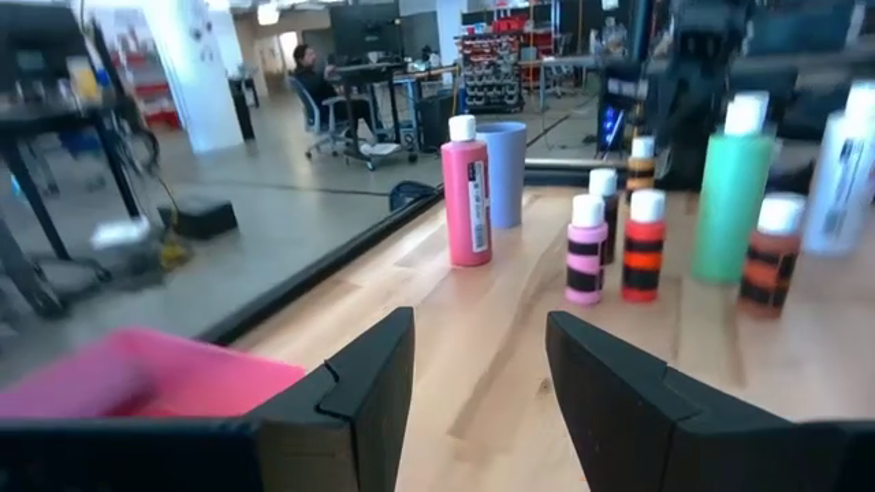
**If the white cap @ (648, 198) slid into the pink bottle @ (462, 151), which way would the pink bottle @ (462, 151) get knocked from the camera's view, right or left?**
left

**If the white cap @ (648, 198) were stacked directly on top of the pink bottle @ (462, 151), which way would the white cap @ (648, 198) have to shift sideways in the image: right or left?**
left

